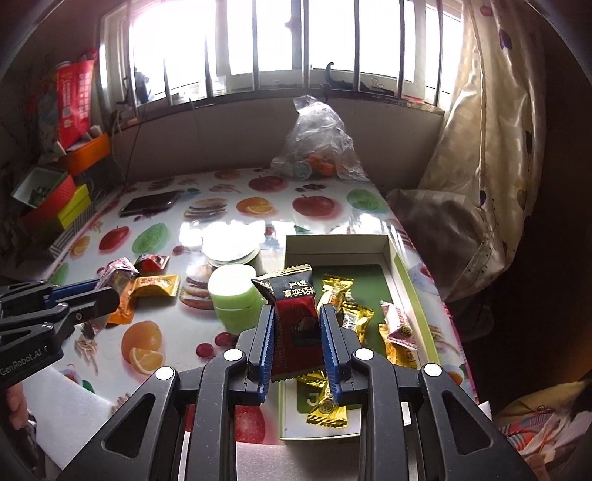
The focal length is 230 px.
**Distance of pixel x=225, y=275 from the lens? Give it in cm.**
22.1 cm.

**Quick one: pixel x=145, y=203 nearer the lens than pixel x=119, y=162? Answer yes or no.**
Yes.

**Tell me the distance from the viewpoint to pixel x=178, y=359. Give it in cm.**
21.0 cm.

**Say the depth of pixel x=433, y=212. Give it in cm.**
53.1 cm.

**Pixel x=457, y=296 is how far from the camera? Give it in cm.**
47.4 cm.

